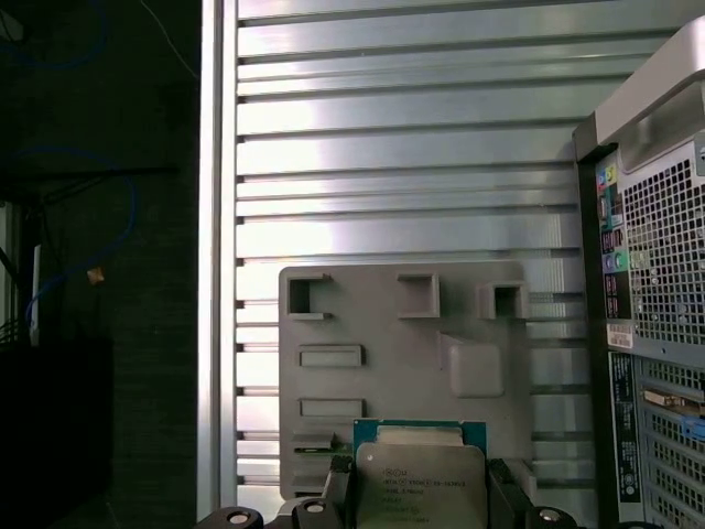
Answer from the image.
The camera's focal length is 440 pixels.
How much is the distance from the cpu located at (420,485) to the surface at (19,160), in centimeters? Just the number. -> 173.1
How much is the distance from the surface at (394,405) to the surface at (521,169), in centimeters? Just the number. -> 24.0
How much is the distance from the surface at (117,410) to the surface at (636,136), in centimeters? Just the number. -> 148.8
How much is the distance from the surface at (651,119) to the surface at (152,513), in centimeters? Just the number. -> 156.4
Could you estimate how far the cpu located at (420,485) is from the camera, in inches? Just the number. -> 6.0
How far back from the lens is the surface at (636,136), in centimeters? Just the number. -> 30.4
